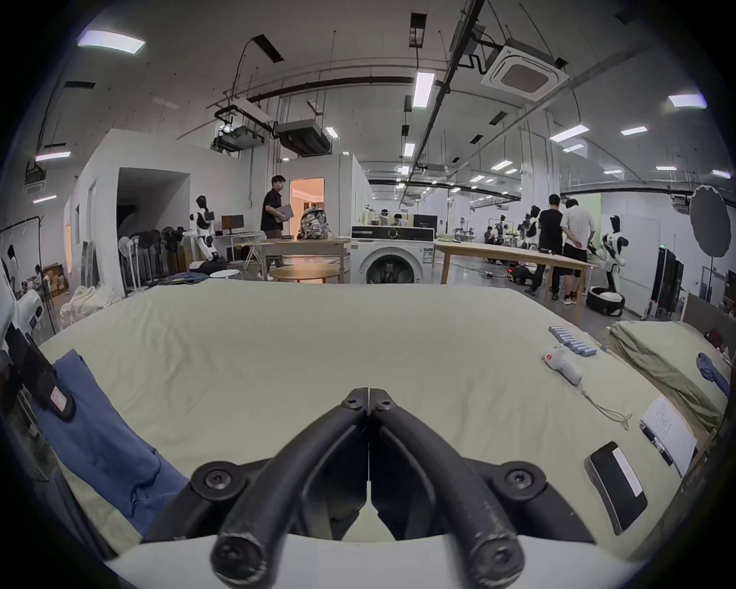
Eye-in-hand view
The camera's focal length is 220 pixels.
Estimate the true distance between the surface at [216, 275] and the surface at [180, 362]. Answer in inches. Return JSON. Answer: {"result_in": 67.4}
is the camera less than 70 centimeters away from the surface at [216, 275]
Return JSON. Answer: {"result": false}
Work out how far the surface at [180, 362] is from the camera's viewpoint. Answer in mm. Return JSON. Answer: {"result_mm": 358}
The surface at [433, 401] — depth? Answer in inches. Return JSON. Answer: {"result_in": 12.9}
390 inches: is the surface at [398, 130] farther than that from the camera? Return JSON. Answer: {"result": false}
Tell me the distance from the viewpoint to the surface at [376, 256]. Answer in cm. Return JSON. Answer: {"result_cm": 150.1}
